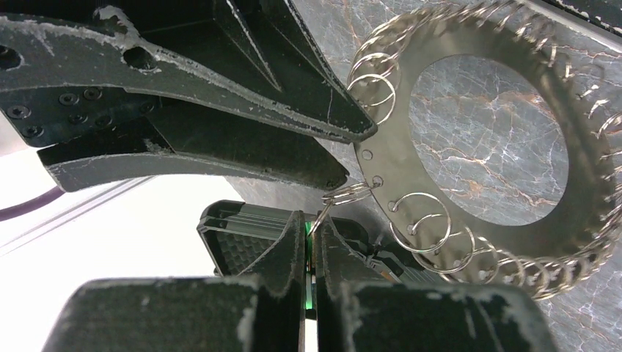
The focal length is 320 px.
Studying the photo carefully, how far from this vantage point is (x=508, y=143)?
231mm

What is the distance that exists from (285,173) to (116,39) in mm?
76

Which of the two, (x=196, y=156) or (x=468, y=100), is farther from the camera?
(x=468, y=100)

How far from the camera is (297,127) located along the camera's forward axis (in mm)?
113

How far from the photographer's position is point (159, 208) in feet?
2.845

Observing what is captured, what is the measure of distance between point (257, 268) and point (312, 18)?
0.971 feet

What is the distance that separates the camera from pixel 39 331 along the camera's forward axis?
0.677 meters

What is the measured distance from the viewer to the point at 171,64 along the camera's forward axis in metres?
0.096

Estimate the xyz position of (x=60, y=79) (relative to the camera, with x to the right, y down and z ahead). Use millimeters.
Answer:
(-77, -29, 94)

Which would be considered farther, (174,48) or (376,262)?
(376,262)

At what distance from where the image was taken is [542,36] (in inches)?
7.13

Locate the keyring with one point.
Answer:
(389, 177)

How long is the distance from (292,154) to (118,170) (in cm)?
7.5

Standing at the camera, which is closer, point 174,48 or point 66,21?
point 66,21

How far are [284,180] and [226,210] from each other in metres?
0.272

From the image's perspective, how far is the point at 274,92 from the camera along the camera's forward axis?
11.1 centimetres

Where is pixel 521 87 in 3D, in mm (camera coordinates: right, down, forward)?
(134, -58, 204)

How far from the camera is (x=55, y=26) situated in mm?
83
